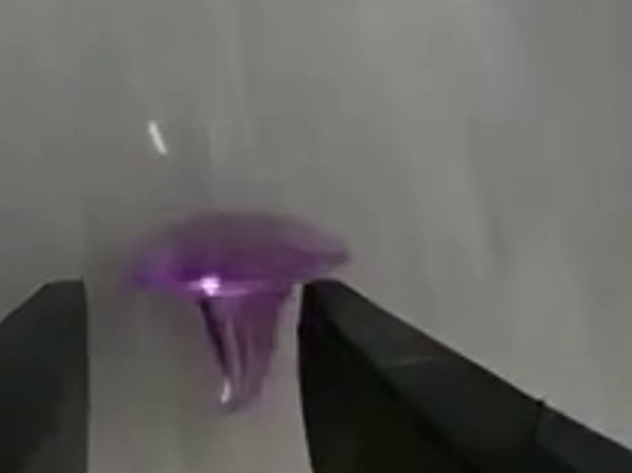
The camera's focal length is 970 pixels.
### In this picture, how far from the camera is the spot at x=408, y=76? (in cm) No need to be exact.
The camera is 12cm from the spot at x=408, y=76.

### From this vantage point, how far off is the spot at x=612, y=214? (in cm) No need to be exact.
About 13cm from the camera.

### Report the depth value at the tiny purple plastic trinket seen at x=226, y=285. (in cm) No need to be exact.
Roughly 11cm.

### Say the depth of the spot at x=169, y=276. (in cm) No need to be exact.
I'd say 11cm.

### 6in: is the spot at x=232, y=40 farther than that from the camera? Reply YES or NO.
NO

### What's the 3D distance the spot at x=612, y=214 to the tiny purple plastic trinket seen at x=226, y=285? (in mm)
49mm or so.

